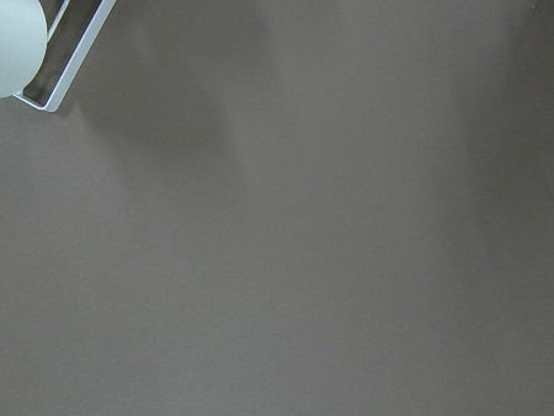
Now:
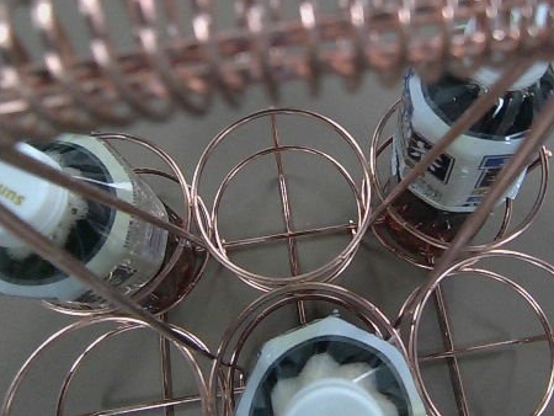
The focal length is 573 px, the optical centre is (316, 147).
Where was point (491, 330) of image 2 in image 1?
out of view
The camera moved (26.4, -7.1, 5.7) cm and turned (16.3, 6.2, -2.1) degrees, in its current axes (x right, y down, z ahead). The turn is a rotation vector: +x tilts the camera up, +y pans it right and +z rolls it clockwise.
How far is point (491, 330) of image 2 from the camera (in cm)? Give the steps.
Same point in image 1: out of view, so can't triangulate
Depth ≈ 36.2 cm
